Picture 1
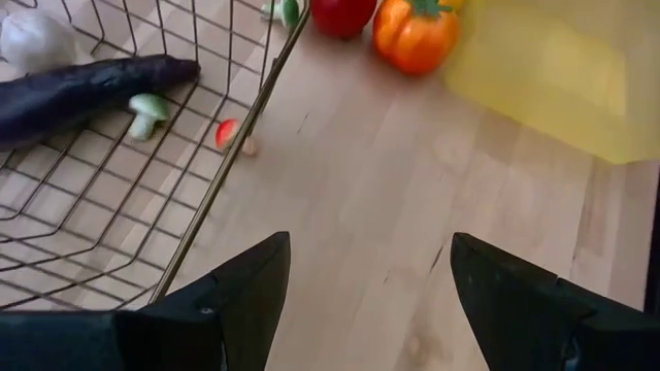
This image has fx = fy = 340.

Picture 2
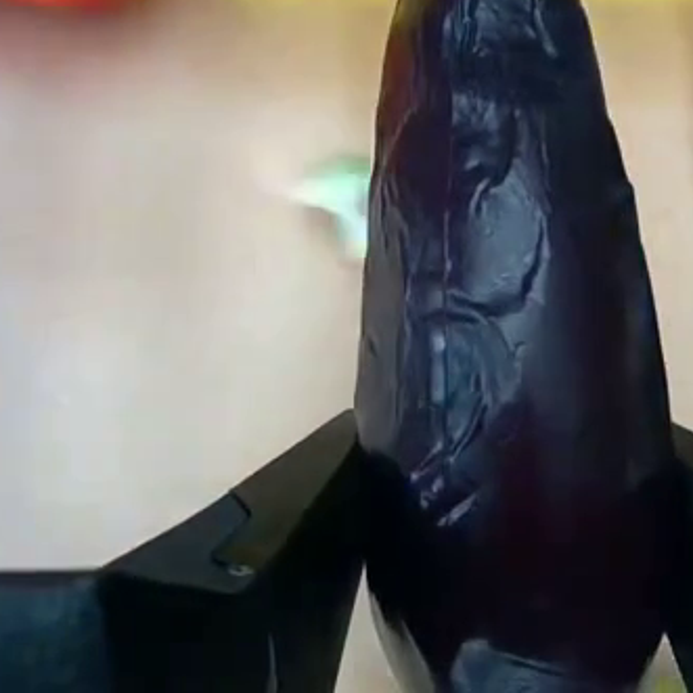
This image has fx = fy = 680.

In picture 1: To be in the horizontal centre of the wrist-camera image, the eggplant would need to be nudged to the right.
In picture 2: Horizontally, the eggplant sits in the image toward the right.
